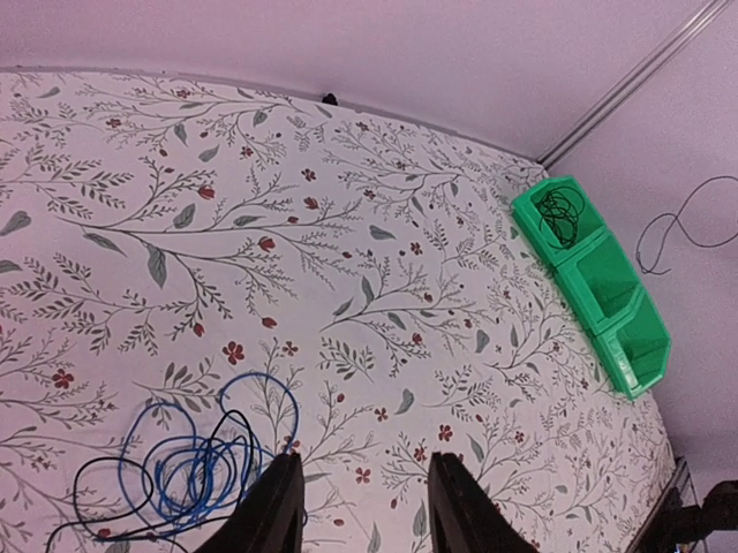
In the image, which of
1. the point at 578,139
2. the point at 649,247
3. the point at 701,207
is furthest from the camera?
the point at 578,139

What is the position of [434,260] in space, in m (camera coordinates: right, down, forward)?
(0.078, -0.012, 0.438)

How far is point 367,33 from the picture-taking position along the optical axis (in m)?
0.448

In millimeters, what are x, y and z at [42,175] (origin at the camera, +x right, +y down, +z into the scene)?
(-276, -82, 251)

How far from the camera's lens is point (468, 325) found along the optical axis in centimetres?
41.4

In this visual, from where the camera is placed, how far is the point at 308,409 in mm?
282

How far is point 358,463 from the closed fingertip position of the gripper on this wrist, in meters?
0.208

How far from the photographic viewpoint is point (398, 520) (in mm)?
267

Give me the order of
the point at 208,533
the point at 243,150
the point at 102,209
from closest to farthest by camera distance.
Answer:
the point at 208,533
the point at 102,209
the point at 243,150

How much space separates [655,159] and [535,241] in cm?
37.8

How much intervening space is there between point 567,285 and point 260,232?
1.433ft

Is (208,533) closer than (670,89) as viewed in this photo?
Yes

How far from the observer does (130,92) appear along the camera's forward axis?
0.339 meters

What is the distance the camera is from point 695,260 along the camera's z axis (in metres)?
0.568

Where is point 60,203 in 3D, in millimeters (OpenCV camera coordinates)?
(-249, -55, 251)

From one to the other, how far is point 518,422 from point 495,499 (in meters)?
0.093

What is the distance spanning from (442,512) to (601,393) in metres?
0.544

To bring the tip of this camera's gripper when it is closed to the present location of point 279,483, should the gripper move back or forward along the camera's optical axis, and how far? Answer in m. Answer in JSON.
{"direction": "back", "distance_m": 0.019}

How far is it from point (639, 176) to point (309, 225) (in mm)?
699

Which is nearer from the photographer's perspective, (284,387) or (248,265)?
(284,387)

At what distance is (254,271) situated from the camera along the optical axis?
31.8cm

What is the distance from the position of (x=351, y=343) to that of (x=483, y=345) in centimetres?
16.3

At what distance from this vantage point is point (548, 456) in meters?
0.377

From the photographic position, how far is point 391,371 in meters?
0.337

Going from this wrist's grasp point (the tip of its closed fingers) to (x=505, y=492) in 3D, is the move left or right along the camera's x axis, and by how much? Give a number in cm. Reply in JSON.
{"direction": "right", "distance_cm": 13.7}

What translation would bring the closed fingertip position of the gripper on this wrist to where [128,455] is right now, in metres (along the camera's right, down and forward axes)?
(-0.152, 0.066, 0.108)

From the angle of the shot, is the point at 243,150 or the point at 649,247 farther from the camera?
the point at 649,247
